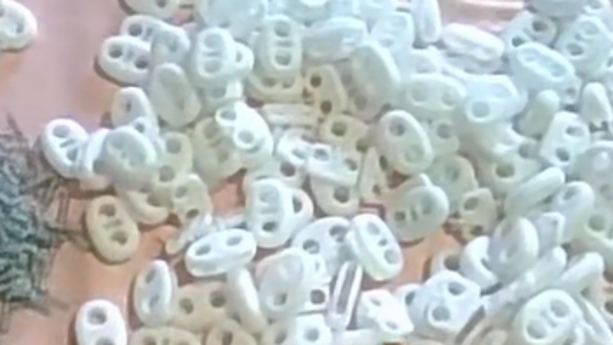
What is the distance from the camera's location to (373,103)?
1.223 feet

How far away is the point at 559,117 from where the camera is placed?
37.0cm

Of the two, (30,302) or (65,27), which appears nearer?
(30,302)

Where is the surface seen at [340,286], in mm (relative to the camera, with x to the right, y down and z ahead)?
(11, 35, 345)

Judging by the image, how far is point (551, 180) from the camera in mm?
354

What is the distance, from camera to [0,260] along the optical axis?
35.0 cm

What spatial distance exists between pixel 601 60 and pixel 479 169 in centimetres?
6.0

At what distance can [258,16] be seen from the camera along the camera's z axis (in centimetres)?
37.7

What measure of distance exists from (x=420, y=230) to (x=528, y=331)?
4.9 cm

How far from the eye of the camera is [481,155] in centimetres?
36.1

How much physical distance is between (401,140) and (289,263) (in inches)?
2.24

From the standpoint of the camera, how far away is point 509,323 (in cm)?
33.1

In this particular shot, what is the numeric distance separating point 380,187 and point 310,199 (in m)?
0.024

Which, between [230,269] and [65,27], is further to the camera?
[65,27]

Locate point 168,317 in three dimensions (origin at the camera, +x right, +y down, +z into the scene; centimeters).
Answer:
(-4.3, 4.5, 34.1)

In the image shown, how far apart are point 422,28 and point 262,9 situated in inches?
2.24

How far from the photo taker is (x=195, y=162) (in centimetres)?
36.2

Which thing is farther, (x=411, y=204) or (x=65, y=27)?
(x=65, y=27)

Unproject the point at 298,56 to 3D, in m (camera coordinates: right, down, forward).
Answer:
(-0.003, -0.039, 0.374)

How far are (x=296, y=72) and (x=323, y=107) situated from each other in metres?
0.015

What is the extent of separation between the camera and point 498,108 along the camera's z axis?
1.190 feet
